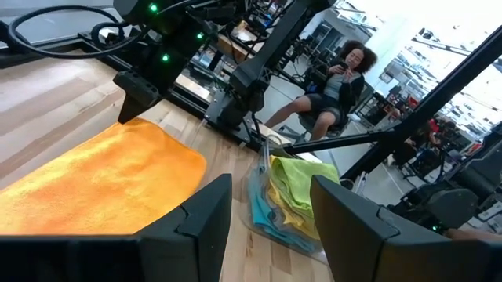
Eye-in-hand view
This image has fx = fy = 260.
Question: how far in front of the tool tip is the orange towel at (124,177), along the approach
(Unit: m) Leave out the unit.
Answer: 0.225

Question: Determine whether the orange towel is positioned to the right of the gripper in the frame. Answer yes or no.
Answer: No

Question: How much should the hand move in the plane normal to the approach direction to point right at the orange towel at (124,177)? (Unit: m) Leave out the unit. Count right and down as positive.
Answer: (-0.194, 0.114)

